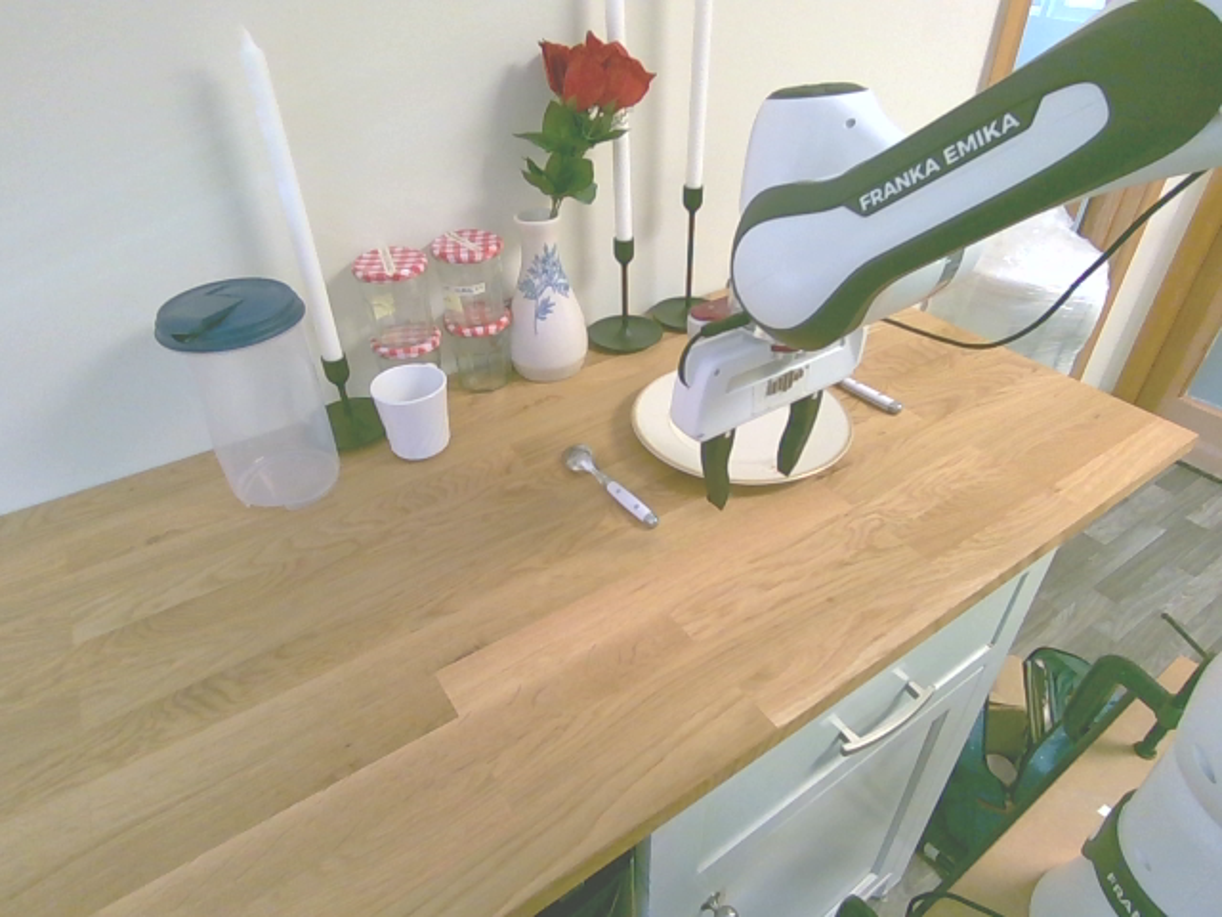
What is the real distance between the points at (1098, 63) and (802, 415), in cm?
40.2
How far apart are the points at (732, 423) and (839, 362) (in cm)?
12.3
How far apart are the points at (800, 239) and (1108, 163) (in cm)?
14.5
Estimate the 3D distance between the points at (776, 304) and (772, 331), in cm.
2.2
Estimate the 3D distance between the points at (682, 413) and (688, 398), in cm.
1.6
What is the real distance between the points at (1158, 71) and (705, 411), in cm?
34.9
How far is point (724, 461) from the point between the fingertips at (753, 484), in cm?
7.7
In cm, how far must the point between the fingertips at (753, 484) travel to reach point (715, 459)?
7.8
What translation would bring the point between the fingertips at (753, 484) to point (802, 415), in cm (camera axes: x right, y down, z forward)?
4.0, -6.4, -2.9
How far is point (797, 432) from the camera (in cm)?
70.2
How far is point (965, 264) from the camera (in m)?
0.478
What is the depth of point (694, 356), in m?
0.574
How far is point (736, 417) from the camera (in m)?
0.619
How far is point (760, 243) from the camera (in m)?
0.437
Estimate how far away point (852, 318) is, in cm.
42.5
